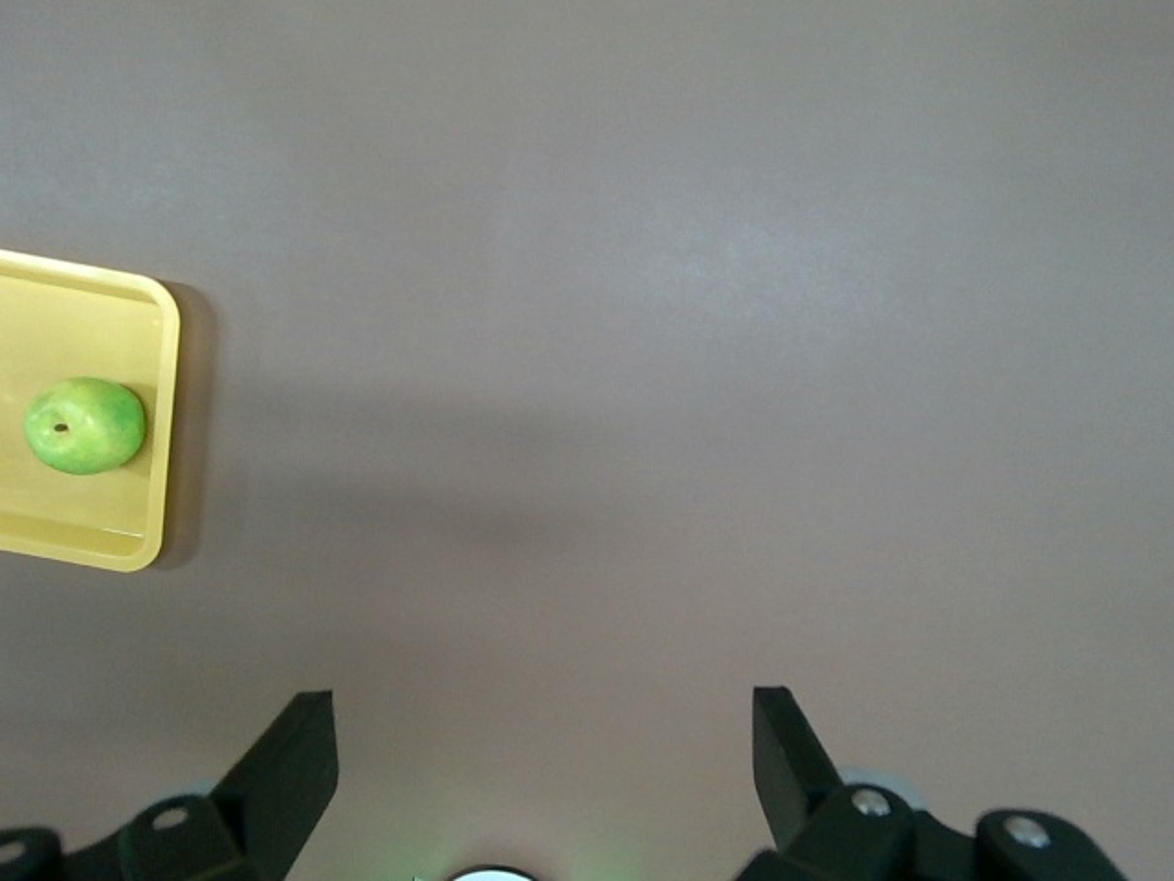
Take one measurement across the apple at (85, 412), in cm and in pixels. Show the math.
Real size ≈ 7.9 cm
Opposite edges: (85, 379), (85, 474)
Size in pixels = 474 − 379 = 95 px
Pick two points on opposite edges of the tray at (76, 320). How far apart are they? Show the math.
Real size ≈ 26.1 cm
Opposite edges: (89, 267), (89, 564)
Size in pixels = 564 − 267 = 297 px
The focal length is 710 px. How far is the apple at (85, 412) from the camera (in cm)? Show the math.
Depth = focal length × real size / size in pixels = 710 × 7.9 / 95 = 59.0 cm
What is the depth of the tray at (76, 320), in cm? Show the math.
Depth = focal length × real size / size in pixels = 710 × 26.1 / 297 = 62.4 cm
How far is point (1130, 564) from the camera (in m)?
0.623
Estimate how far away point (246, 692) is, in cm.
67.9
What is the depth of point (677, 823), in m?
0.683
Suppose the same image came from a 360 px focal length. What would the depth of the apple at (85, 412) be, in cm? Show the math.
Depth = focal length × real size / size in pixels = 360 × 7.9 / 95 = 29.9 cm
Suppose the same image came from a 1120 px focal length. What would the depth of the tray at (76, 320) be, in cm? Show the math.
Depth = focal length × real size / size in pixels = 1120 × 26.1 / 297 = 98.4 cm
